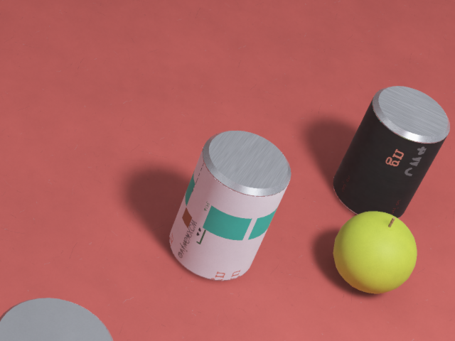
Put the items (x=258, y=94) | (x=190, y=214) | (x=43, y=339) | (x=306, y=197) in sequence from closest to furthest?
(x=43, y=339) < (x=190, y=214) < (x=306, y=197) < (x=258, y=94)

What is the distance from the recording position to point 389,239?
1025 mm

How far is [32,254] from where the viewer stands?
0.982 m

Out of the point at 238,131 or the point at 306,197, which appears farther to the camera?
the point at 306,197

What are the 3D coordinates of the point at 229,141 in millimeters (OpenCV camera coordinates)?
(1, -23, 982)

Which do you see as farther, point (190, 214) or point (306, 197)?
point (306, 197)

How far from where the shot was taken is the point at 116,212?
3.429 ft

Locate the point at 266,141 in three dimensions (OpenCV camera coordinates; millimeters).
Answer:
(32, -24, 997)

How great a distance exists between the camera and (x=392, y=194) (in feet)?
3.633

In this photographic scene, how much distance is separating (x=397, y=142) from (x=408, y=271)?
0.377 feet

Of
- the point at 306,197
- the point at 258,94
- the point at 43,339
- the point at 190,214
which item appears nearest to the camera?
the point at 43,339

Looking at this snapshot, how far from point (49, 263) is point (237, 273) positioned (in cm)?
15.7

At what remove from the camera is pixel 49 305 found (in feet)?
2.478

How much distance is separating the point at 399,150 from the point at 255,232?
169mm

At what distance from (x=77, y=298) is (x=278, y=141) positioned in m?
0.302

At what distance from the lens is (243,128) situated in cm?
117.7

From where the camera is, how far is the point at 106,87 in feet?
3.811

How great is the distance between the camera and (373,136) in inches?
42.61

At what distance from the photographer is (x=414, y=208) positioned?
1.167 m

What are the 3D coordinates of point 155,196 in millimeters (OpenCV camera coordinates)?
(-63, 23, 1073)

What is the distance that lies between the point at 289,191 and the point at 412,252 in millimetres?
146

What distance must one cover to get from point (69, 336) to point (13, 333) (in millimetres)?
34

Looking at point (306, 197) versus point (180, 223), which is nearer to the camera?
point (180, 223)
